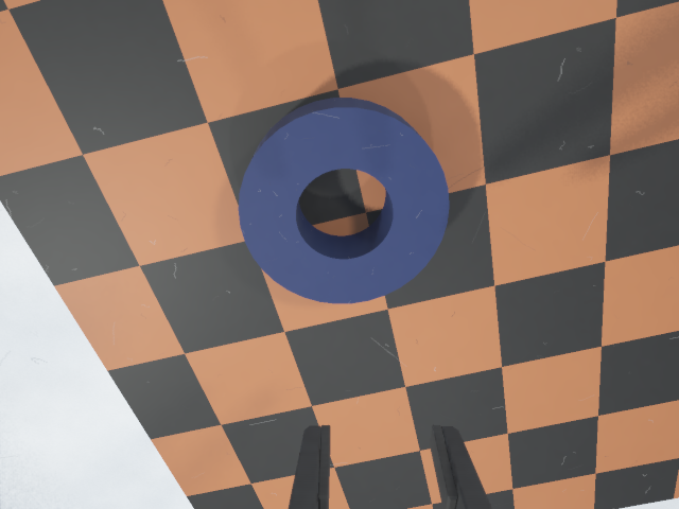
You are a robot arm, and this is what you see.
> From where the camera is, is the surface at (599, 238) the more distant one compared to the surface at (273, 85)? Return JSON.
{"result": true}
> What depth does the camera see the surface at (361, 55) at in cm? Return JSON.
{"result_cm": 14.3}
> Please tell me the depth of the surface at (222, 136) as seen from the camera. Answer in cm. Return JSON.
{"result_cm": 15.3}
> Roughly how far is the surface at (222, 136) from the surface at (56, 281) in the actual scene in cm? Return JSON.
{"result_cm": 9.0}
> Compute the depth of the surface at (471, 138) in camera coordinates. Answer in cm. Return JSON.
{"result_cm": 15.7}
> I'd like the distance from the camera to the surface at (103, 495). Answer in cm. Return JSON.
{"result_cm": 23.7}
> How far is it from the surface at (103, 495) over to the surface at (361, 55) in cm? Return JSON.
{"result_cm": 24.9}
> Along the viewing direction, how far away is the surface at (56, 281) in cm? Return JSON.
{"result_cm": 17.6}
